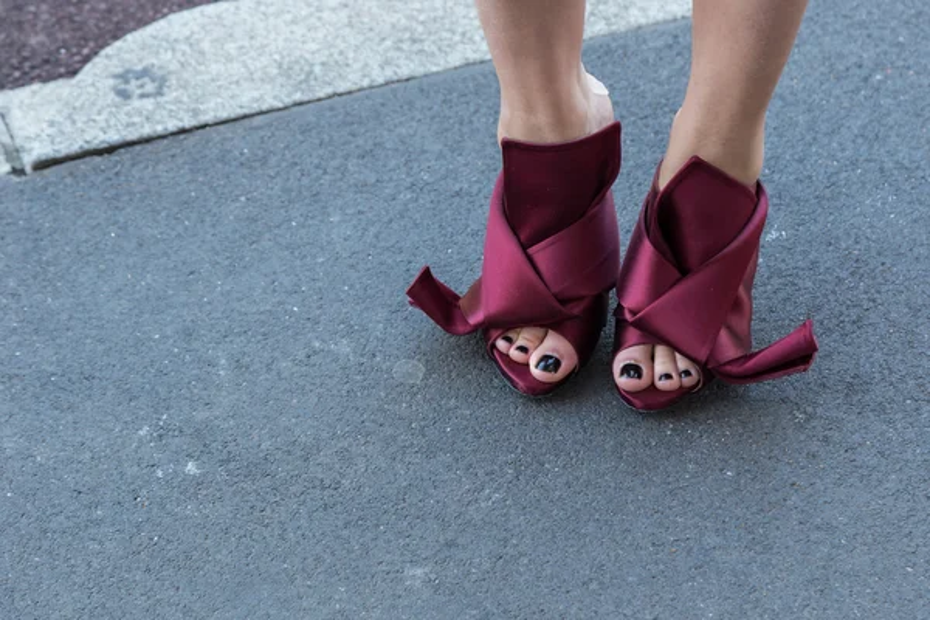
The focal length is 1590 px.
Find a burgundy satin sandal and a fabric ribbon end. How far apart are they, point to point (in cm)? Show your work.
Burgundy satin sandal: at (541, 253), depth ≈ 112.8 cm
Fabric ribbon end: at (772, 358), depth ≈ 109.3 cm
Offset in the image plane ≈ 17.4 cm
Depth offset = 112.8 - 109.3 = 3.5 cm
Straight-line distance = √(offset in the image plane² + depth offset²) = √(17.4² + 3.5²) = 17.7 cm
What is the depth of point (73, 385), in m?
1.19
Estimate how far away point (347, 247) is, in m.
1.27
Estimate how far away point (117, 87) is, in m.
1.41
